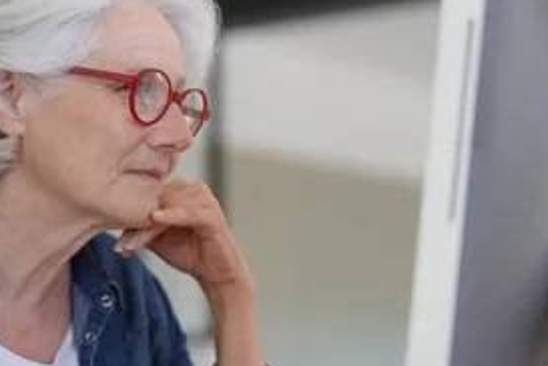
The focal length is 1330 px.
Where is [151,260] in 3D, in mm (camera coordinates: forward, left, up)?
(6046, 549, -348)

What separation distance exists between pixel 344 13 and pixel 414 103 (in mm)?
513

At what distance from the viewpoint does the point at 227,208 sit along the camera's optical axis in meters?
6.03

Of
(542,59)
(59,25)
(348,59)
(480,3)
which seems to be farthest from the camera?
(348,59)

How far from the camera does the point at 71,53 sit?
1643 mm

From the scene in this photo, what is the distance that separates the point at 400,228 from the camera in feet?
19.6

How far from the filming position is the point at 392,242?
5953 mm

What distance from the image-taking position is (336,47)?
605 centimetres

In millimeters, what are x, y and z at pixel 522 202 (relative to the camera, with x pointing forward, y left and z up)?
(916, -172, -13)

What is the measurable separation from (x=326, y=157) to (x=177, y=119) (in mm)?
4461

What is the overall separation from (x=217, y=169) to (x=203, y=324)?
29.2 inches

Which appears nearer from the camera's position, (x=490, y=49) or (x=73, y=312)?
(x=490, y=49)

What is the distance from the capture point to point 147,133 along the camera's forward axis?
5.36 feet

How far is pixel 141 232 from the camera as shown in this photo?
1.70 metres

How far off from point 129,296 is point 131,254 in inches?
2.2

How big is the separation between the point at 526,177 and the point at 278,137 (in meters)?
5.19

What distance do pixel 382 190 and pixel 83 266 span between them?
4.33 m

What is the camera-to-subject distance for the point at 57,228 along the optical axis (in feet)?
5.40

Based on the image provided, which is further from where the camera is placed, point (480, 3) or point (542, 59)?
point (542, 59)

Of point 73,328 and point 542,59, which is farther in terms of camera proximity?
point 73,328

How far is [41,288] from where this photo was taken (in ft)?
5.49

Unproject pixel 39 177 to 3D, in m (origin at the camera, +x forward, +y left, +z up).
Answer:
(1.65, 0.28, 0.01)

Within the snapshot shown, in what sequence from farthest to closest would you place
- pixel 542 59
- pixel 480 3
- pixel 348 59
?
1. pixel 348 59
2. pixel 542 59
3. pixel 480 3
